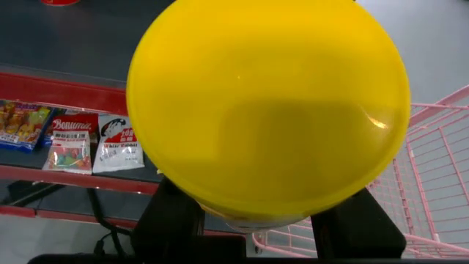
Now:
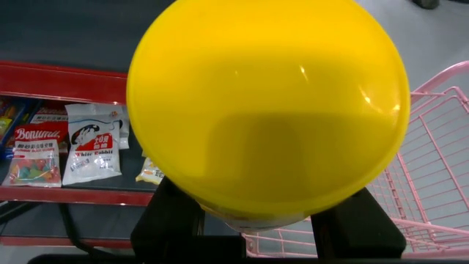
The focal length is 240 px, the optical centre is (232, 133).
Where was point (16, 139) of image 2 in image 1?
[54, 129]
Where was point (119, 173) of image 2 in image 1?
[142, 165]
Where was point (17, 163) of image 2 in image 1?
[54, 151]
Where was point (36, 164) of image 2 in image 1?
[70, 152]
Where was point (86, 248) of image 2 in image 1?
[110, 226]
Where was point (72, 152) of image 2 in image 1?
[101, 143]
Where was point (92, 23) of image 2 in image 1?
[126, 41]
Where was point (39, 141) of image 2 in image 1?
[73, 132]
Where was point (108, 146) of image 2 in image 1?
[133, 139]
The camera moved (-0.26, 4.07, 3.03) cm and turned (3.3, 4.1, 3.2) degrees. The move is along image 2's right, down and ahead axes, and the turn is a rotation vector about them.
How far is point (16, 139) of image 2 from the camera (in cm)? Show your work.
In image 1: (54, 129)
Lens distortion: small
Without the rotation = (54, 129) rotated by (-3.3, -4.1, -3.2) degrees = (26, 154)
Parallax in y = 154 - 139 = 15 px
Pixels from centre = 154 - 133 = 21 px
Depth = (focal length * move down - pixels from centre * move ahead) / parallax = (240 * 4.07 - 21 * 3.03) / 15 = (976.8 - 63.63) / 15 = 913.17 / 15 = 60.9 cm
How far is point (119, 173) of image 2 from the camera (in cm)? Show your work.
In image 1: (142, 165)
Lens distortion: small
Without the rotation = (142, 165) rotated by (-3.3, -4.1, -3.2) degrees = (123, 186)
Parallax in y = 186 - 173 = 13 px
Pixels from centre = 186 - 133 = 53 px
Depth = (focal length * move down - pixels from centre * move ahead) / parallax = (240 * 4.07 - 53 * 3.03) / 13 = (976.8 - 160.59) / 13 = 816.21 / 13 = 62.8 cm
